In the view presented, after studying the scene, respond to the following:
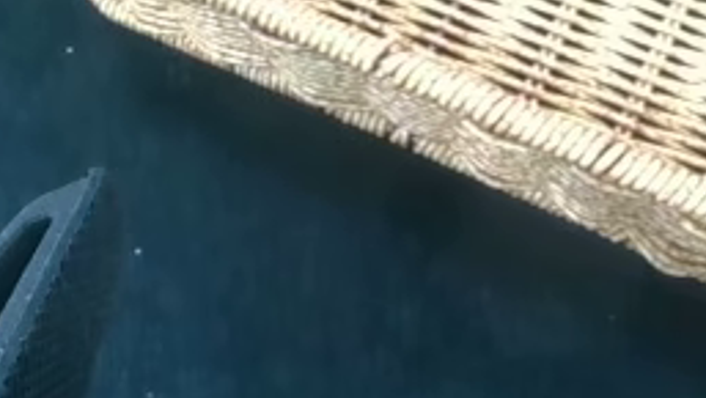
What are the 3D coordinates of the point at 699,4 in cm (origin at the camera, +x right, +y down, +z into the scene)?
(10.2, -5.7, 26.3)

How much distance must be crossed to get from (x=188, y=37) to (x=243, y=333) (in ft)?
0.303

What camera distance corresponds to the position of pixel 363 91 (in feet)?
0.803

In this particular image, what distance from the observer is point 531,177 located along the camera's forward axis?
0.240 metres

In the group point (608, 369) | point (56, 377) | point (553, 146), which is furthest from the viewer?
point (608, 369)

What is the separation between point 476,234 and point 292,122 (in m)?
0.068

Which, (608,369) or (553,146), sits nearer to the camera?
(553,146)

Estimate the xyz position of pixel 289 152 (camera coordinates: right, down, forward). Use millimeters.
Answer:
(-19, -14, 278)

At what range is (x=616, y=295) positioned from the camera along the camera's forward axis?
0.248 metres

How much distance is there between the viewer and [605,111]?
259 mm

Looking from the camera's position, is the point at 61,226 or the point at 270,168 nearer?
the point at 61,226

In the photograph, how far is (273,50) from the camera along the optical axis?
0.823ft

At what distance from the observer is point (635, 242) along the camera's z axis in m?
0.243

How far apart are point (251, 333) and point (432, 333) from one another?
0.054 meters

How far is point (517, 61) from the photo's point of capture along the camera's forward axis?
268 mm

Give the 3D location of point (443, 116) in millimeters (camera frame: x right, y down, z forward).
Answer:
(23, -20, 226)

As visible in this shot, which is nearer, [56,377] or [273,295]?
[56,377]

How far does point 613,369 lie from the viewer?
24.3cm

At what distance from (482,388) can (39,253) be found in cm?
16.8

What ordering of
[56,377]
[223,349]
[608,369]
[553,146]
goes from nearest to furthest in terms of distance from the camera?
[56,377] → [553,146] → [608,369] → [223,349]

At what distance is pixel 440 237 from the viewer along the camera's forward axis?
0.262 m

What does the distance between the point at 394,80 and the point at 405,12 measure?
0.079m

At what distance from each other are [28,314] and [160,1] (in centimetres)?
17.8
